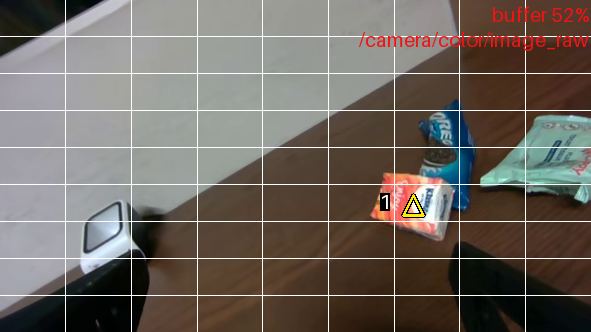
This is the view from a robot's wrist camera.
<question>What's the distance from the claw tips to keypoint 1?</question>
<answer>22.0 centimetres</answer>
